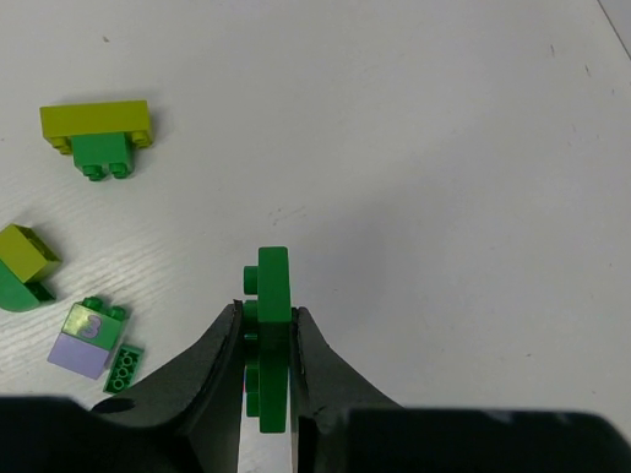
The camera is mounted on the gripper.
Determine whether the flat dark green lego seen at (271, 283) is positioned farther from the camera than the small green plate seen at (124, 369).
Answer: no
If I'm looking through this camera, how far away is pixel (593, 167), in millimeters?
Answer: Roughly 410 mm.
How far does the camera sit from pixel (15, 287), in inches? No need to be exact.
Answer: Depth: 11 in.
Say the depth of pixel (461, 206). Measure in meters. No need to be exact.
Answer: I'd estimate 0.38 m.
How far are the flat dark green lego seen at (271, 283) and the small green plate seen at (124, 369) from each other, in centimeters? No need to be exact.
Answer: I get 21 cm.
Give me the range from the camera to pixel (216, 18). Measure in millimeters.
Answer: About 343 mm.
